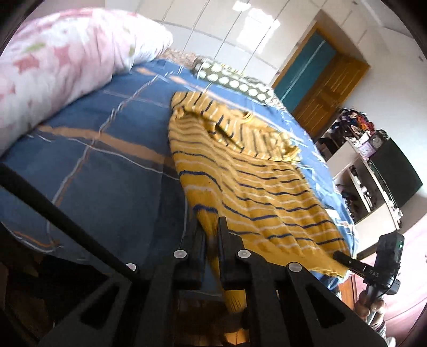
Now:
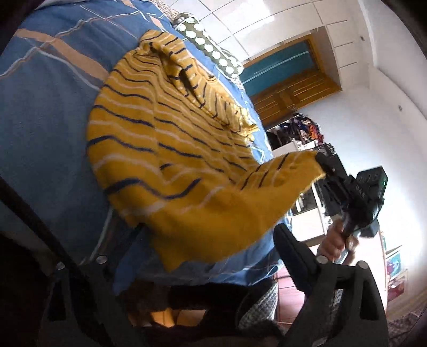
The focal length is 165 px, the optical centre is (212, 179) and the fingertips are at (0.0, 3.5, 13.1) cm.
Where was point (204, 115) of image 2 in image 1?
[246, 158]
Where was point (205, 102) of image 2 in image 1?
[244, 146]
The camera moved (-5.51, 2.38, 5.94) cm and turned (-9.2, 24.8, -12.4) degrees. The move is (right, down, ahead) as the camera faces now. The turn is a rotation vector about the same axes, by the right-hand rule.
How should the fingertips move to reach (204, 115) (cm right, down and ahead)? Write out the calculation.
In image 1: (246, 158)
Lens distortion: too large to triangulate
Estimated depth ≈ 31.0 cm
Right of the camera ≈ -1.7 cm
Down from the camera ≈ -12.7 cm
Offset = (right, down, depth) - fingertips = (-1.7, -12.7, 31.0) - (0.0, 3.5, 13.1) = (-1.7, -16.2, 17.9) cm
Between the fingers? no
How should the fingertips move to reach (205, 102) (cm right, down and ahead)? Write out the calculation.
In image 1: (244, 146)
Lens distortion: small
With the camera's turn undone = (244, 146) rotated by (9.2, -24.8, 12.4) degrees = (181, 117)
Shift in x = 181 - 205 = -24 px
Pixels from centre = 181 - 212 = -31 px
Depth = (focal length × move right - pixels from centre × move ahead) / shift = (165 × (-5.51) - (-31) × 5.94) / (-24) = (-909.15 - (-184.14)) / (-24) = -725.01 / (-24) = 30.2 cm
Right of the camera ≈ -1.5 cm
Down from the camera ≈ -15.2 cm
Offset = (right, down, depth) - fingertips = (-1.5, -15.2, 30.2) - (0.0, 3.5, 13.1) = (-1.5, -18.7, 17.1) cm
Between the fingers? no
